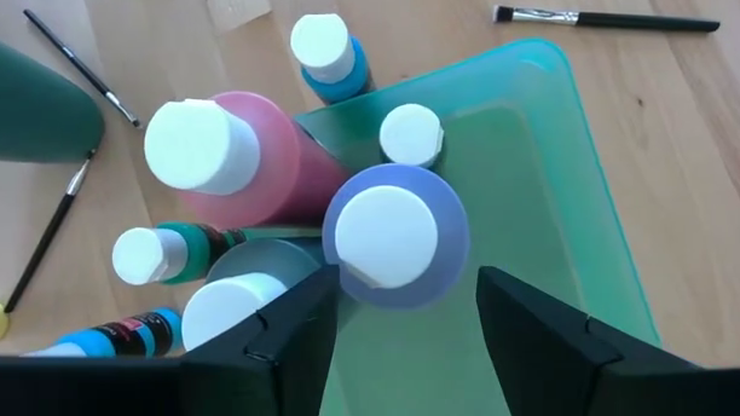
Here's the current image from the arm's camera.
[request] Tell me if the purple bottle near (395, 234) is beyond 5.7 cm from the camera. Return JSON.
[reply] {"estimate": true}
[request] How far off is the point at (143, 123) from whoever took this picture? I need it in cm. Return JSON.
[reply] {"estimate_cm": 29.8}
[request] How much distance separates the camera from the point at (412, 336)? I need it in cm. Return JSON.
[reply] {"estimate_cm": 26.0}
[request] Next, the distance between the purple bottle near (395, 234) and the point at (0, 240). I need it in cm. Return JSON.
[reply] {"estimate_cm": 36.5}
